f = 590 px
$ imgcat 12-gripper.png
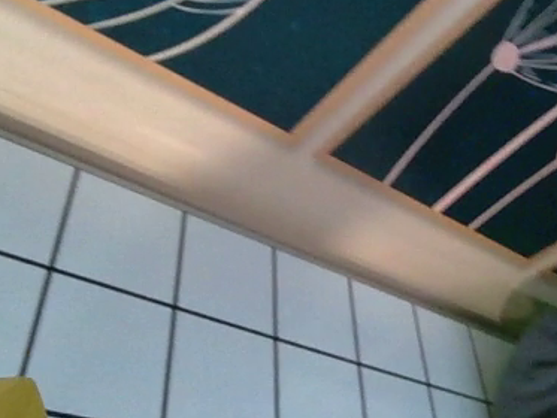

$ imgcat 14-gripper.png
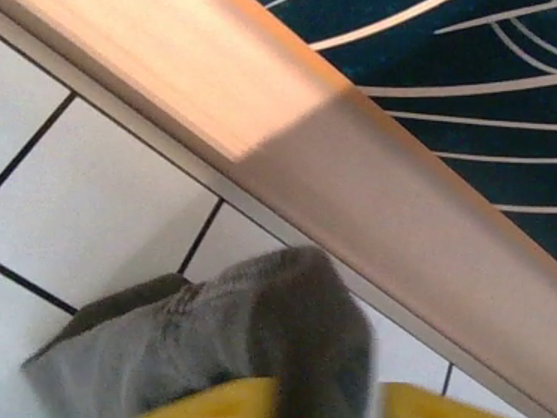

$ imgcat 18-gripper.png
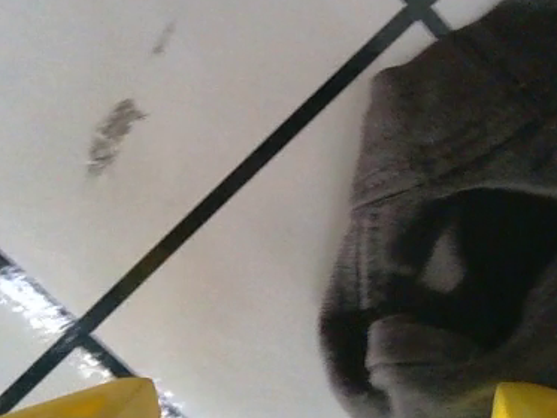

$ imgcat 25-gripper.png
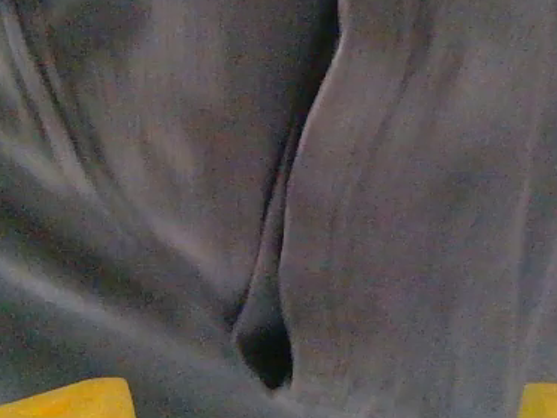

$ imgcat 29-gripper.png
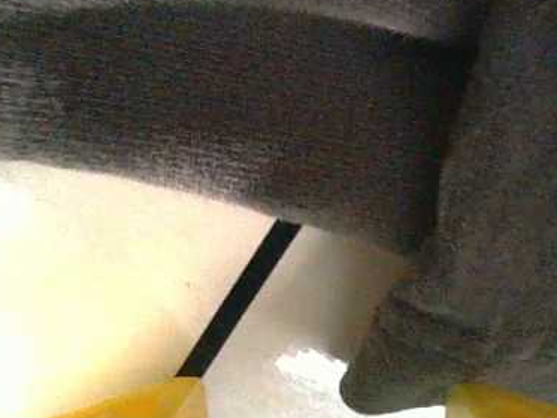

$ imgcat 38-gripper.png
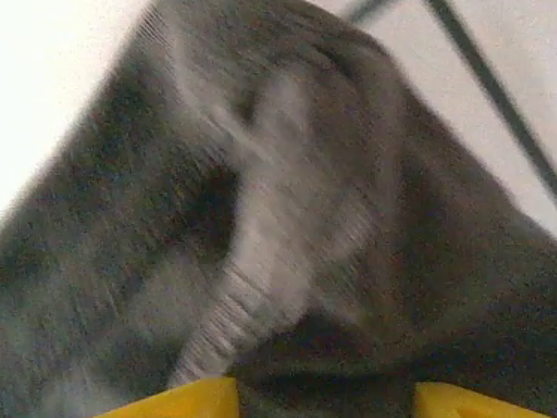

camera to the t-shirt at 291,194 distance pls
4 in
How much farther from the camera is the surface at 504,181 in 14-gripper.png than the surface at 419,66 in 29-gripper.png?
8 in
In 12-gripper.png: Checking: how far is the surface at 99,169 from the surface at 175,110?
3 in
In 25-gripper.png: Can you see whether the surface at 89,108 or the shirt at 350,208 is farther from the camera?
the shirt at 350,208
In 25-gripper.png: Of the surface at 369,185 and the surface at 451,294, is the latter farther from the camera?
yep
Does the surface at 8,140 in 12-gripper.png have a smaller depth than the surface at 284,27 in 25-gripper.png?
nope
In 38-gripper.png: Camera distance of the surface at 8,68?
4 in
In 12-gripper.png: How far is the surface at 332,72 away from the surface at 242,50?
3 in
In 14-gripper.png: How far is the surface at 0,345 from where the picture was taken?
11 in
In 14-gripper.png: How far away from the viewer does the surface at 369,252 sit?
15 in
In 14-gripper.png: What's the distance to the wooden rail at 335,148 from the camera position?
12 in
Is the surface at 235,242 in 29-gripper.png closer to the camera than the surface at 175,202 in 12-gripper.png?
yep
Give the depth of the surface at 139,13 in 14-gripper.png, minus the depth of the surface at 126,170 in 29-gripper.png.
8 in
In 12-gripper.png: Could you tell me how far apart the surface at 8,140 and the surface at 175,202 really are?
6 in
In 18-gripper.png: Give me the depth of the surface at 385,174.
5 in
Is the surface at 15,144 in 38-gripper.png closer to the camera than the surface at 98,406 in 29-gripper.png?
nope
